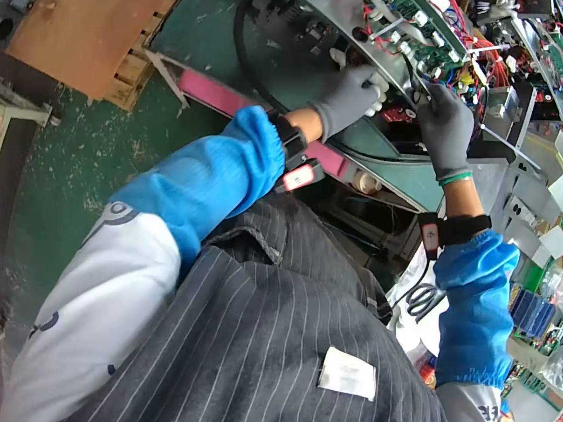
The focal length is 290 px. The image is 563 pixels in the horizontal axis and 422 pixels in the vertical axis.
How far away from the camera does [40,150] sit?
3.217ft

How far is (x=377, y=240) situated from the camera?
0.843 metres

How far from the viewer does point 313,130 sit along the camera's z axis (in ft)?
1.089

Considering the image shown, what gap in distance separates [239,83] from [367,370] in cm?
49.0

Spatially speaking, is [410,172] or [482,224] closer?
[482,224]

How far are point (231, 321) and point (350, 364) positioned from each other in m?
0.091

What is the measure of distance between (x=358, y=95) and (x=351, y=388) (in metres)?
0.328

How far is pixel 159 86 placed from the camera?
1061 mm

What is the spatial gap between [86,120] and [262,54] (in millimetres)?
987

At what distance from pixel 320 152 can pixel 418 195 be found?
1.505ft

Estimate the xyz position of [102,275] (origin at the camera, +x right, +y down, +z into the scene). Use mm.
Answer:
(-134, 51, 181)

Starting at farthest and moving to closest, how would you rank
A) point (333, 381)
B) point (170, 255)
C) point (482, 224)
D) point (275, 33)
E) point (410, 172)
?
point (410, 172) → point (275, 33) → point (482, 224) → point (170, 255) → point (333, 381)

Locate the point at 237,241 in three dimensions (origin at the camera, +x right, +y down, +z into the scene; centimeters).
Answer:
(-5.4, 3.8, 35.0)

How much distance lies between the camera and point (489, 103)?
1.203 ft

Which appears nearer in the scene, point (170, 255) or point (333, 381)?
point (333, 381)

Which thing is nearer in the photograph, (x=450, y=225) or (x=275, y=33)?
(x=450, y=225)

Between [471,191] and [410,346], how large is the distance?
1.761ft

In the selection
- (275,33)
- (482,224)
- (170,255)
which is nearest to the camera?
(170,255)

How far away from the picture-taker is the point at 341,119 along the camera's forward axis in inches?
13.35

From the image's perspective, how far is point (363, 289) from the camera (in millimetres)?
375

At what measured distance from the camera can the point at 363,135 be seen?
56.4 centimetres

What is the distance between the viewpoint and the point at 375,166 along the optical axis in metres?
0.597

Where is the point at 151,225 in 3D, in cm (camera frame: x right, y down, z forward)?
(-10.6, 1.3, 21.9)
